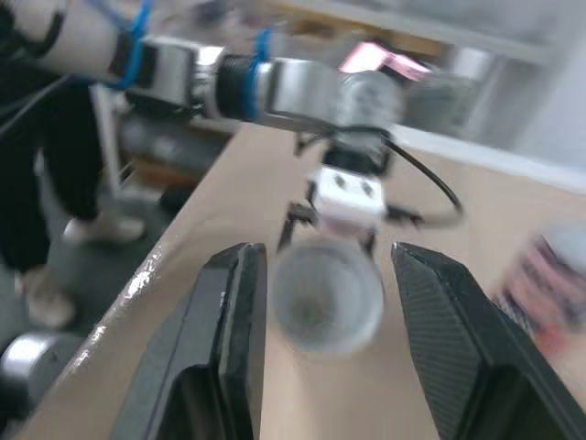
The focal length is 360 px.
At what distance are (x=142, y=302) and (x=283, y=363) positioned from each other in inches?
5.31

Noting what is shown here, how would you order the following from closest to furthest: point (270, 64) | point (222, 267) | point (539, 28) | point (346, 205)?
point (222, 267)
point (346, 205)
point (270, 64)
point (539, 28)

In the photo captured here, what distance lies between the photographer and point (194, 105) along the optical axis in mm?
351

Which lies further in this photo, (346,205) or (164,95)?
(164,95)

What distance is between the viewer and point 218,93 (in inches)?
13.43

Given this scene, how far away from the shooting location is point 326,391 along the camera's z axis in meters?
0.281

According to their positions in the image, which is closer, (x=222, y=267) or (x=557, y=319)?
(x=222, y=267)

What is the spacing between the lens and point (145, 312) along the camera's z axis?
31.0 cm

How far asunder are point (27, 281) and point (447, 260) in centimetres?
122.3

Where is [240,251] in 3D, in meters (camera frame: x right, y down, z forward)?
(-0.013, 0.008, 0.085)

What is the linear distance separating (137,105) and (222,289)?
34.2 cm

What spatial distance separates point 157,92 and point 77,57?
2.77 inches

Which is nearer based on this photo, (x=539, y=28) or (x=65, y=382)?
(x=65, y=382)

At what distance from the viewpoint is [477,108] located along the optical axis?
102.4 centimetres

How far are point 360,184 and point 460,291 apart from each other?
0.633 feet

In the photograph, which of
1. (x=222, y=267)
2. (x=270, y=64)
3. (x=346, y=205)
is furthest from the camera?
(x=270, y=64)

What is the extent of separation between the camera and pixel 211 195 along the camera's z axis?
0.455 meters

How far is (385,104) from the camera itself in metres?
0.306

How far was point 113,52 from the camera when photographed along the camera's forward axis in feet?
1.000

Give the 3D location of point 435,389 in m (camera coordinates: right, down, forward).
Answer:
(0.029, 0.035, 0.075)

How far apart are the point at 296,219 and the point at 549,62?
94.1cm

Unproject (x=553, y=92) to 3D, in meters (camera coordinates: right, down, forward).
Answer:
(0.656, -0.321, 0.904)

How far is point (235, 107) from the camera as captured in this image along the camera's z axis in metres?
0.344
